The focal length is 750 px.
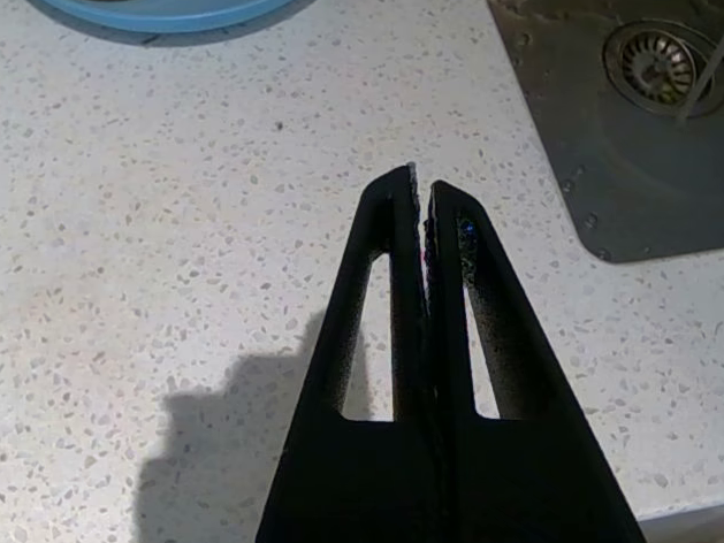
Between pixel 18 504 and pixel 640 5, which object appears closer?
pixel 18 504

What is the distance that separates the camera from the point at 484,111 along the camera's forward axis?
0.35m

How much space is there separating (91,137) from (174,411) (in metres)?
0.13

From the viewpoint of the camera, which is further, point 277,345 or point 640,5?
point 640,5

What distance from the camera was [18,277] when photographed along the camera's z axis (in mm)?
294

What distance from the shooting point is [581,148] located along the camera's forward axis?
2.083ft

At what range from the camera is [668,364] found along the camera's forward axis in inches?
11.67

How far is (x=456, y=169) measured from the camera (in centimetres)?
33.3

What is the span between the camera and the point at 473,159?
33.6 centimetres

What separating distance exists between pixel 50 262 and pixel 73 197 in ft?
0.10

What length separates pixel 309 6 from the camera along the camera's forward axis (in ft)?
1.22

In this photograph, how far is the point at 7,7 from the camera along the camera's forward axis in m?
0.36

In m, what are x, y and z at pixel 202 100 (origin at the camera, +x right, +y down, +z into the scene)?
(-0.074, -0.080, 0.340)

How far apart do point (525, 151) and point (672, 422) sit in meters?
0.13

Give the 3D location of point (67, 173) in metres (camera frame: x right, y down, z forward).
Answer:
(-0.128, -0.043, 0.317)

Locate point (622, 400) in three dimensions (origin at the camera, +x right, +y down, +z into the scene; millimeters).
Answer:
(100, 49, 288)

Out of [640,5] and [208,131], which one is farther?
[640,5]

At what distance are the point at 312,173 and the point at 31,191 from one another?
0.12 meters

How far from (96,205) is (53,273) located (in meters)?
0.04

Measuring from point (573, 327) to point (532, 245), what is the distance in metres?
0.04

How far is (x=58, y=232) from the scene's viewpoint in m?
0.30
